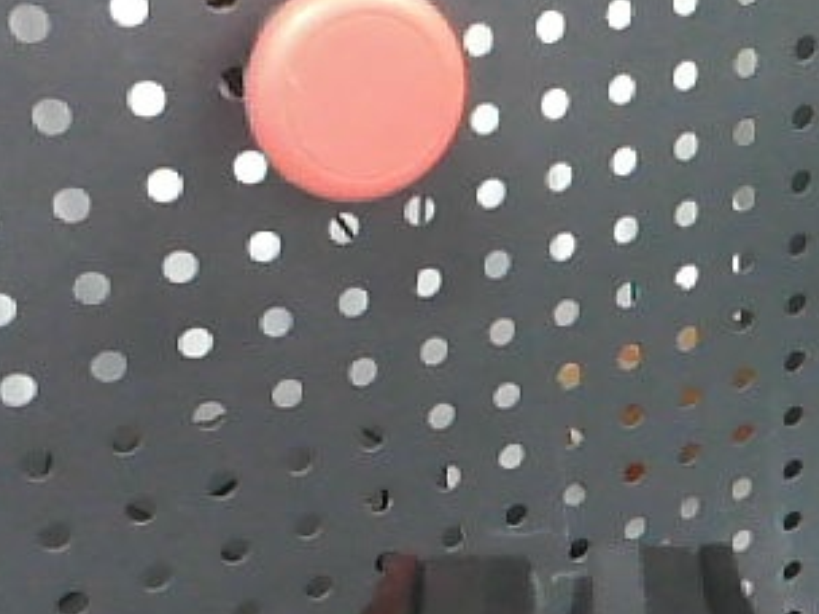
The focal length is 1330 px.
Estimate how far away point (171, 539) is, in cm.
26.3
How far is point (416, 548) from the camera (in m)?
0.290
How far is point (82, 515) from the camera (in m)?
0.253
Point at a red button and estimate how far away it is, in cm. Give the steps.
Pixel: (356, 71)
Edges: (246, 88), (464, 88)
Size in pixels = 464 − 246 = 218 px
Actual size ≈ 3.8 cm
Depth = focal length × actual size / size in pixels = 1330 × 3.8 / 218 = 23.2 cm
